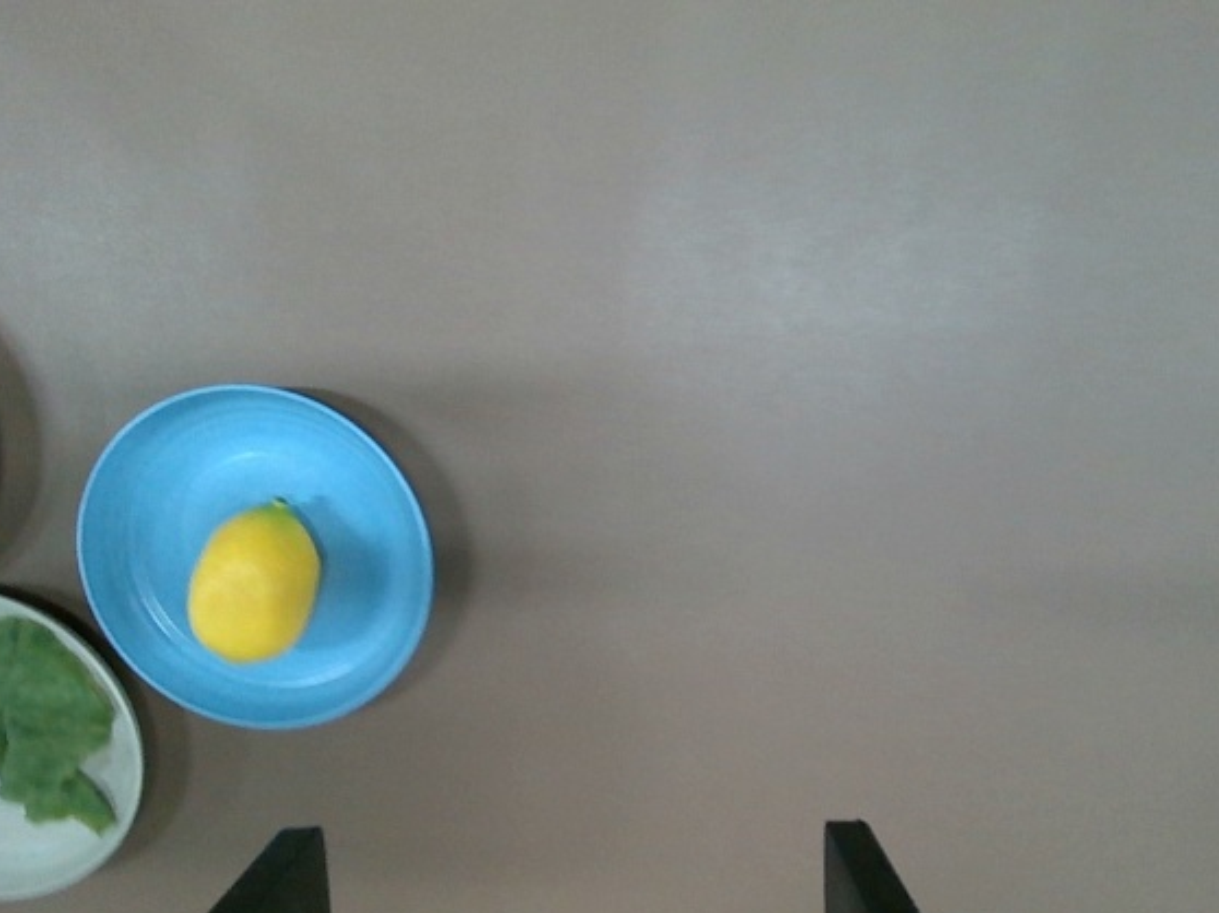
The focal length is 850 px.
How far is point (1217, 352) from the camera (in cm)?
46.3
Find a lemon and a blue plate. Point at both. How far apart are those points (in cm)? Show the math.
Lemon: at (252, 588), depth ≈ 43.2 cm
Blue plate: at (208, 453), depth ≈ 47.3 cm
Offset across the image ≈ 8.5 cm
Depth offset = 47.3 − 43.2 = 4.1 cm
Straight-line distance = √(offset across the image² + depth offset²) = √(8.5² + 4.1²) = 9.4 cm
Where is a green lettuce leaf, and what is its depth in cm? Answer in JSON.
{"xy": [14, 700], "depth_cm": 50.1}
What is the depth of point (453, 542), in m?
0.492
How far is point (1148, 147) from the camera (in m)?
0.441
